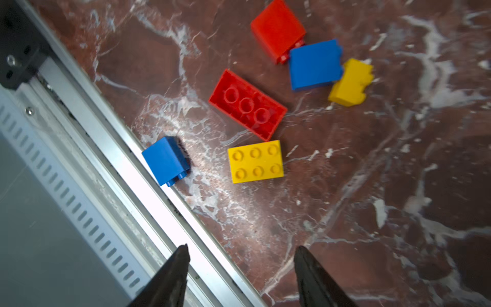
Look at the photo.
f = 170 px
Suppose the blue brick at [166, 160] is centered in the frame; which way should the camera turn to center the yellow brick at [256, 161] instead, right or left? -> right
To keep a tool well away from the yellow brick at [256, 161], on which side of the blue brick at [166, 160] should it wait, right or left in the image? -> left
